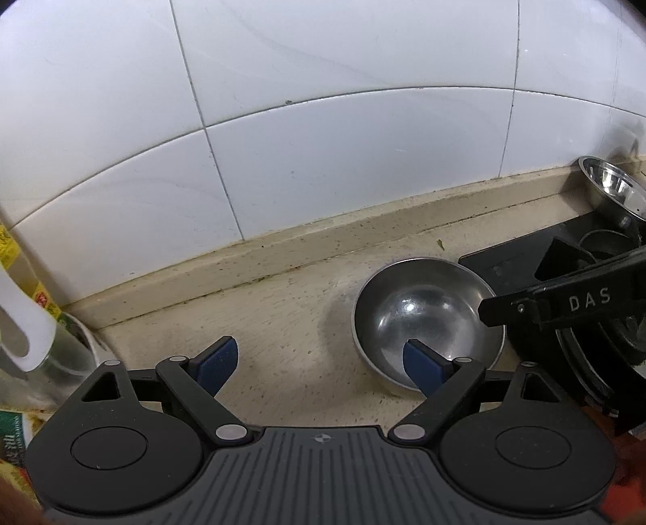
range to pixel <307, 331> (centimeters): 27.6
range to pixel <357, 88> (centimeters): 21.6
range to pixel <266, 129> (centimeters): 22.1
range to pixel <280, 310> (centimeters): 28.8
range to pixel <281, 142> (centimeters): 23.3
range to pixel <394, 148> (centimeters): 26.8
